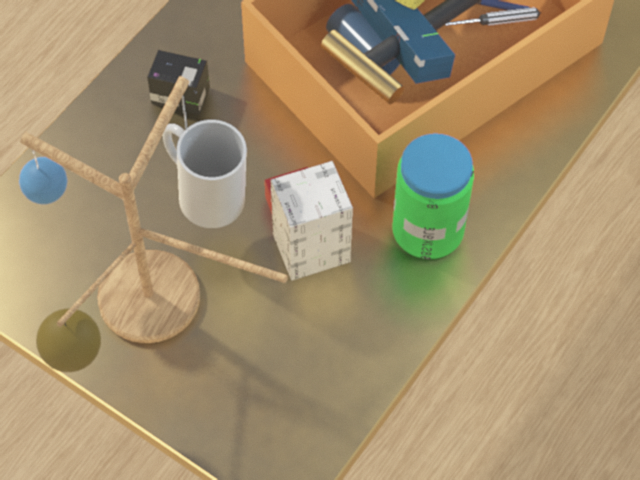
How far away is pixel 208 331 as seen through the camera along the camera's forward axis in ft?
5.669

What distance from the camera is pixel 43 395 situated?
2.561 metres

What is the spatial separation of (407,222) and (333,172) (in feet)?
0.349

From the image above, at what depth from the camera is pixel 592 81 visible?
6.250 ft

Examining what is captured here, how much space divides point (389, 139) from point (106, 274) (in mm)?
371

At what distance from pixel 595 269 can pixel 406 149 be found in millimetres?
1097

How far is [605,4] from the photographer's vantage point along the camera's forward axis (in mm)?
1852

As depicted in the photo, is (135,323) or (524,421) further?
(524,421)

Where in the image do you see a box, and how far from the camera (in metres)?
(311,220), 1.657 metres

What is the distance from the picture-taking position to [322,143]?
1856 millimetres

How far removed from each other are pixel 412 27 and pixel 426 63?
0.206 ft

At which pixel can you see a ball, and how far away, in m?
(43,181), 1.595 m

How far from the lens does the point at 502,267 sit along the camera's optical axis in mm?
2688

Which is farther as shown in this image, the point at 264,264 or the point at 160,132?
the point at 264,264

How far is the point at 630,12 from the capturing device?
6.431ft

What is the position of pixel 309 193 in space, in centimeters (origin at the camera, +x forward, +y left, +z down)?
(167.4, 1.2, -5.2)

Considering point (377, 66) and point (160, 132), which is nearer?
point (160, 132)

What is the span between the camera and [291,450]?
1656mm

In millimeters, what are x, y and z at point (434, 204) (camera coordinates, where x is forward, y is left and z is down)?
(1663, -127, -39)
